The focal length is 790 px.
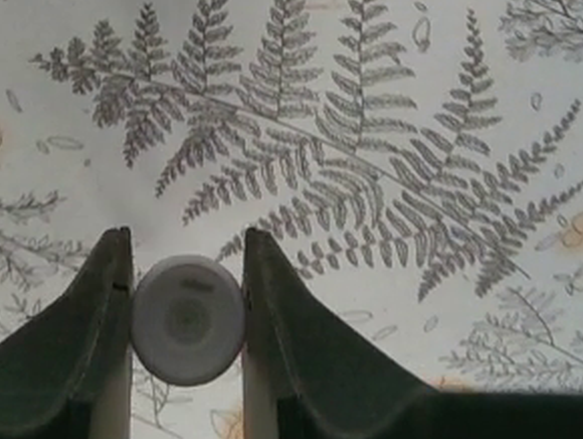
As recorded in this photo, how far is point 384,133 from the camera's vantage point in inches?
8.67

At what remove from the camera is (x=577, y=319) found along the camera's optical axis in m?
0.275

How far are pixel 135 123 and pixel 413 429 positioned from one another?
0.182m

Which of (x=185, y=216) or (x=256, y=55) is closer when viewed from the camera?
(x=256, y=55)

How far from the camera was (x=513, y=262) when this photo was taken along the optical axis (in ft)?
0.840

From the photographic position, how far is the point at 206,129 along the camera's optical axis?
212 millimetres

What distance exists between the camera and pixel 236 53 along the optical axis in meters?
0.199

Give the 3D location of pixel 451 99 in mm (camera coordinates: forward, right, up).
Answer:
(216, 43, 33)

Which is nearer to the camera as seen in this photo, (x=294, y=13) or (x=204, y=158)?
(x=294, y=13)

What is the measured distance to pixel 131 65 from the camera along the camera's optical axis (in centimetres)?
19.7

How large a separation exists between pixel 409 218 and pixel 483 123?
0.036 meters

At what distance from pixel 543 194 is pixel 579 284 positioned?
4.1 centimetres

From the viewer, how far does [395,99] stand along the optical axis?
0.702 ft

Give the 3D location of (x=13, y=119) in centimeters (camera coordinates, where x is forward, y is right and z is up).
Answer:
(20.2, -7.4, 2.6)

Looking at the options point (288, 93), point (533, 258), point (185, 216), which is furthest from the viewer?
point (533, 258)

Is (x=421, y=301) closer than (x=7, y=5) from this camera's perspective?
No

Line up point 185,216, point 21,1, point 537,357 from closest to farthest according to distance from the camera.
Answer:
1. point 21,1
2. point 185,216
3. point 537,357

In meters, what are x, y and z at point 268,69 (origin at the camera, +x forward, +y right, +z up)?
(0.203, -0.006, 0.039)

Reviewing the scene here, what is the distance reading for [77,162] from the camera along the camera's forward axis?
213 mm

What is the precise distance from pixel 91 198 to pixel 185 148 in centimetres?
3.2

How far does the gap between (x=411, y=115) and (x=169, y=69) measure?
67mm

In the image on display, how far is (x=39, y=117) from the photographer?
0.665ft

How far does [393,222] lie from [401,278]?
0.076 ft
